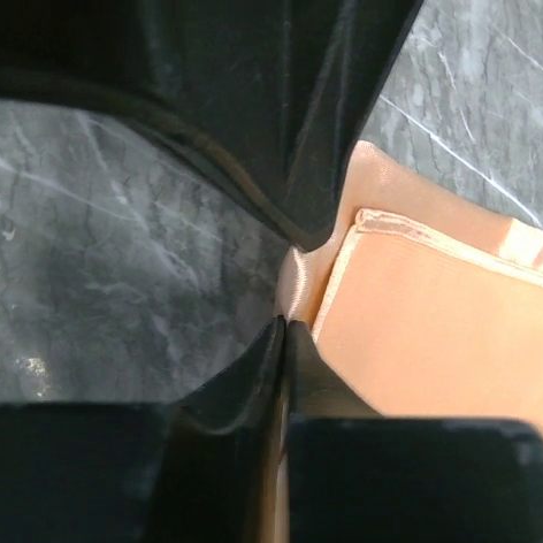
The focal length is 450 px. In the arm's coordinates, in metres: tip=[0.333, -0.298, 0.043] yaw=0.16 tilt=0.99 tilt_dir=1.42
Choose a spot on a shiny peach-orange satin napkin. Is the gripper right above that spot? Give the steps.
Shiny peach-orange satin napkin: pixel (448, 307)
Going straight down, the gripper lands at: (261, 326)
Error right in the picture ≈ 0.092 m
Error up in the picture ≈ 0.007 m
Picture right, in the arm's axes = (cos(yaw), sin(yaw)) = (cos(0.16), sin(0.16)) = (0.987, 0.159)
Picture up, in the arm's axes = (-sin(yaw), cos(yaw)) = (-0.159, 0.987)
Move = error right × picture right + error up × picture up = 0.092 × (0.987, 0.159) + 0.007 × (-0.159, 0.987) = (0.090, 0.022) m
Goal = tip + move = (0.333, -0.298) + (0.090, 0.022) = (0.423, -0.276) m
Length of the move = √(0.090² + 0.022²) = 0.093 m
Lined up (within 0.02 m)? 0.093 ≥ 0.02, so no
